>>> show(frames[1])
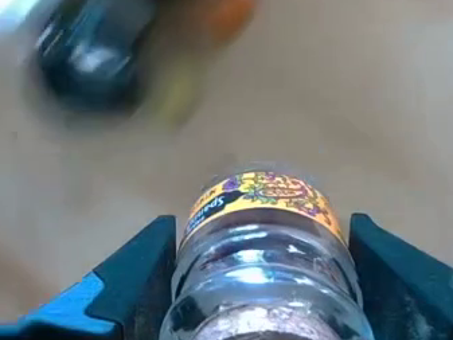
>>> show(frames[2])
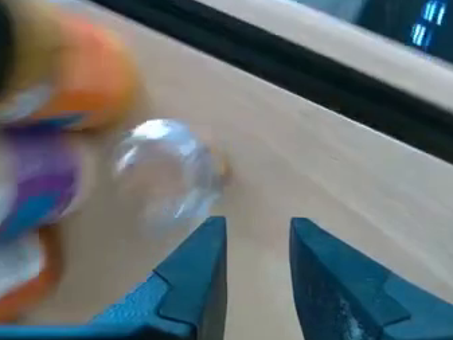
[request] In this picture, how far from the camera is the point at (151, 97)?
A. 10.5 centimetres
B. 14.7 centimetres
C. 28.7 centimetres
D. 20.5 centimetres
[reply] D.
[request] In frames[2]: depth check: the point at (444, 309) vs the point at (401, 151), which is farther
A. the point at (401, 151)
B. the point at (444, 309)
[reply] A.
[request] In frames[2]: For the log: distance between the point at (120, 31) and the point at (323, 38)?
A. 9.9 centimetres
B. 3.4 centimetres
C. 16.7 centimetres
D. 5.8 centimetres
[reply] A.
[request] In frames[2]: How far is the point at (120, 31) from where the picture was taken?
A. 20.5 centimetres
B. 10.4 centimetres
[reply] A.
